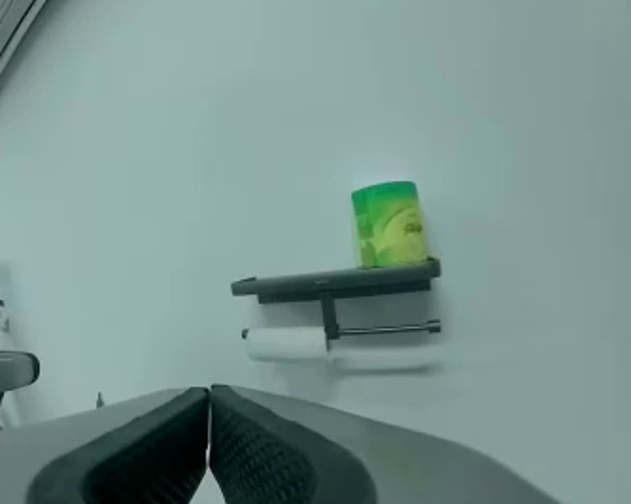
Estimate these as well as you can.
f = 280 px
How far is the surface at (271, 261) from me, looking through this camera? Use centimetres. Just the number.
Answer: 52.8
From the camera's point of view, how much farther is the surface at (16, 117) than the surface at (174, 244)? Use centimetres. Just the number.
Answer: 28.9
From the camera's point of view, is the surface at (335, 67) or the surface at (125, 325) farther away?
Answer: surface at (125, 325)
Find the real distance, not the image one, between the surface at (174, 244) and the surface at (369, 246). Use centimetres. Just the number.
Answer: 43.1
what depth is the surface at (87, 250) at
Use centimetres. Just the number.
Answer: 69.1
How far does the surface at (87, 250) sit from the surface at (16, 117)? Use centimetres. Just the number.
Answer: 116.9
